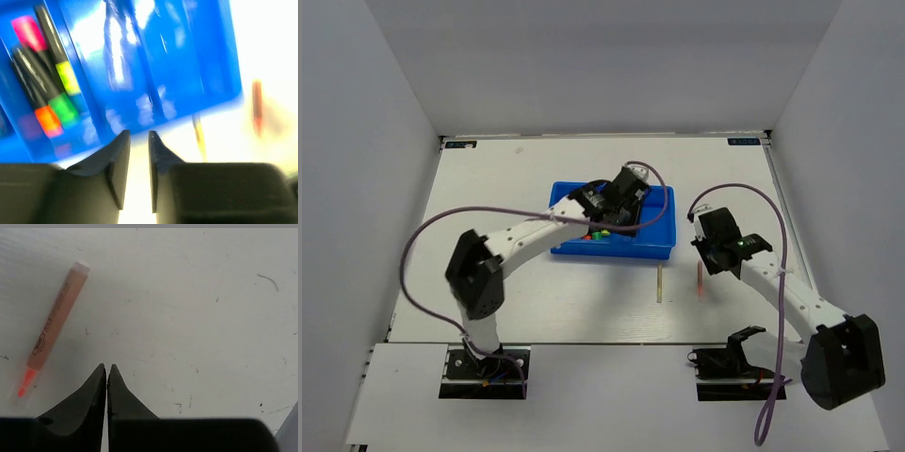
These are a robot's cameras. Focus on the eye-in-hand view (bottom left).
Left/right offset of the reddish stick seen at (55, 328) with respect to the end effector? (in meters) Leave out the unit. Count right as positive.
-0.04
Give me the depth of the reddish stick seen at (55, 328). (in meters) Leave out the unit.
0.20
